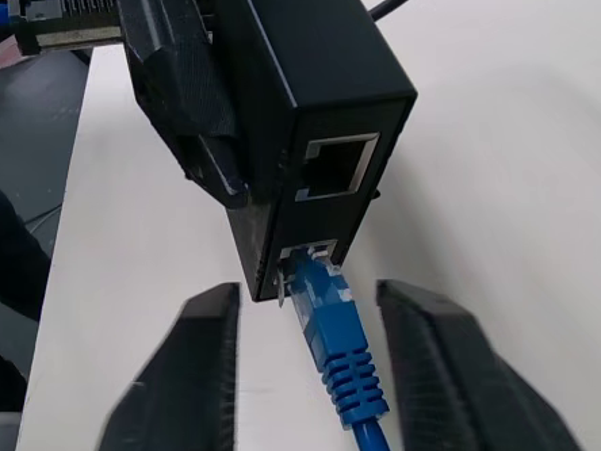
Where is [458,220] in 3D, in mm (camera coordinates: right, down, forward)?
(64, -2, 224)

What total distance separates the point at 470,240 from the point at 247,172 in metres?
0.135

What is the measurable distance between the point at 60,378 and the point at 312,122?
17.3cm

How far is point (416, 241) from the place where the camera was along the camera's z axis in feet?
0.723

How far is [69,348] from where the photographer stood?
0.214 m

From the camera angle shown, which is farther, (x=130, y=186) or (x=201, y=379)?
(x=130, y=186)

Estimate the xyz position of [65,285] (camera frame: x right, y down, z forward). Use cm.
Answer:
(-10.9, 2.8, 23.9)

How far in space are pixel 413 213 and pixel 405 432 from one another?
6.07 inches

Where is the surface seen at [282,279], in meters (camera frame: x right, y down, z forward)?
(-0.004, 0.012, 0.120)

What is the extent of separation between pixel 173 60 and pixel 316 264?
51 mm

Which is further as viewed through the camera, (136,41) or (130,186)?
(130,186)

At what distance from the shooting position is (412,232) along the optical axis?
0.224m

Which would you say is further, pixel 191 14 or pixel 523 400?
pixel 191 14

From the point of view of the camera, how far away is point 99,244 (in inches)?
9.88

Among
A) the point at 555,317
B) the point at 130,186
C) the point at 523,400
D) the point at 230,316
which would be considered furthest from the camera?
the point at 130,186

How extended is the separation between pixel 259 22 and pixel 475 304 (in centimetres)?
14.2

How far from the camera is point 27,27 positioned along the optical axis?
0.143 meters

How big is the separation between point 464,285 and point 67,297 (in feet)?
0.558

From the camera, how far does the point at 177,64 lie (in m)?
0.102

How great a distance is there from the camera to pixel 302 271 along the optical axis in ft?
0.370

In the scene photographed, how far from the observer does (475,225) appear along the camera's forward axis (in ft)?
0.724

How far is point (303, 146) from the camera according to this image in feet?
0.295

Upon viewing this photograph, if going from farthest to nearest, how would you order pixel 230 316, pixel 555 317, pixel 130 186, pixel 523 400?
1. pixel 130 186
2. pixel 555 317
3. pixel 230 316
4. pixel 523 400
